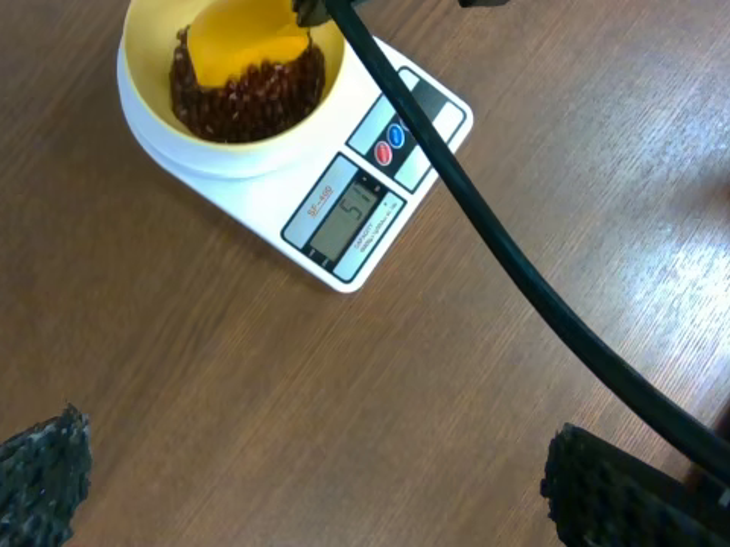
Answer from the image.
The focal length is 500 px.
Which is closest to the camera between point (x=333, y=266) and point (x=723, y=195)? Point (x=333, y=266)
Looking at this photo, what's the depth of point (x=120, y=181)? 32.8 centimeters
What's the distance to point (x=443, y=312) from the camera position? 33.8 centimeters
